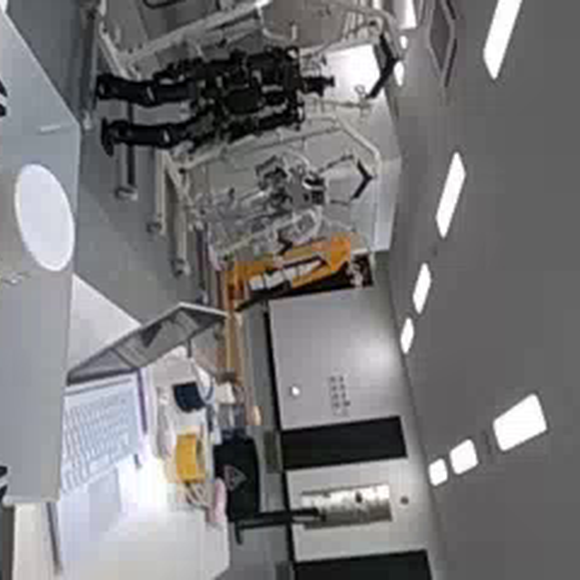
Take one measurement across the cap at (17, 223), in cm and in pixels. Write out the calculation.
True span ≈ 3.6 cm
Edge pixels: (14, 168), (21, 274)
Span in pixels = √((21 − 14)² + (274 − 168)²) = 106 px
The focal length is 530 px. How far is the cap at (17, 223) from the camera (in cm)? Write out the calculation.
Distance = focal length × true span / span in pixels = 530 × 3.6 / 106 = 18.0 cm
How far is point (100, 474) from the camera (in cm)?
83.3
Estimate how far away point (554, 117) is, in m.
3.319
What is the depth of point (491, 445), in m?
5.271
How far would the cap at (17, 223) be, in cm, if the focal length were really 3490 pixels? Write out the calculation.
Distance = focal length × true span / span in pixels = 3490 × 3.6 / 106 = 118.5 cm
